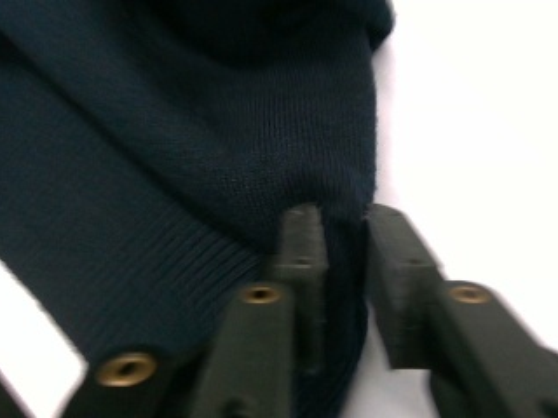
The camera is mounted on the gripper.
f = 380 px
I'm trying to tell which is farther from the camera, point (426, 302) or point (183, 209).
point (183, 209)
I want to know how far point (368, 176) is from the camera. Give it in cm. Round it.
12 cm
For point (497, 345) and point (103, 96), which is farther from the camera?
point (103, 96)
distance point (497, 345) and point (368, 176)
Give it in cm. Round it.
7 cm
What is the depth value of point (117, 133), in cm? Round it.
15 cm
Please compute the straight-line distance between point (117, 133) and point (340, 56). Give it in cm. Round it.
10 cm
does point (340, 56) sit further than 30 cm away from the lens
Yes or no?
no
